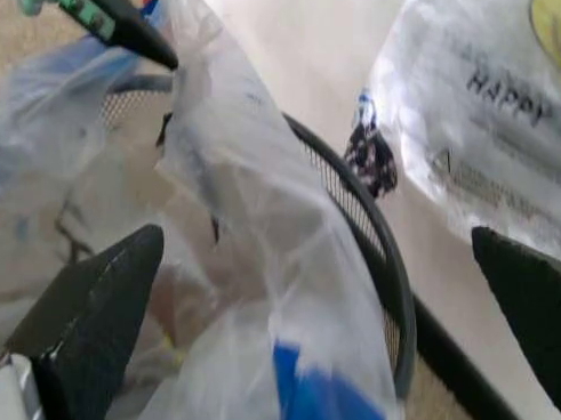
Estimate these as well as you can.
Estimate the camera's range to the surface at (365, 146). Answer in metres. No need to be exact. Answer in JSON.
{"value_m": 0.42}

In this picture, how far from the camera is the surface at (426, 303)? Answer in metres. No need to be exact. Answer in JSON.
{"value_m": 0.52}

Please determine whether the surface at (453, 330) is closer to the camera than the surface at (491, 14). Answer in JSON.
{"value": false}

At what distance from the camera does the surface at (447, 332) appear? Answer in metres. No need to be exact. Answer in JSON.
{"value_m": 0.50}

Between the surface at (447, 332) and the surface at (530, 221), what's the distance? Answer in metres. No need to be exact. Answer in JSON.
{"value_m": 0.20}

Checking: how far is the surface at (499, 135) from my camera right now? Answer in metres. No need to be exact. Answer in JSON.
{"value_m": 0.34}

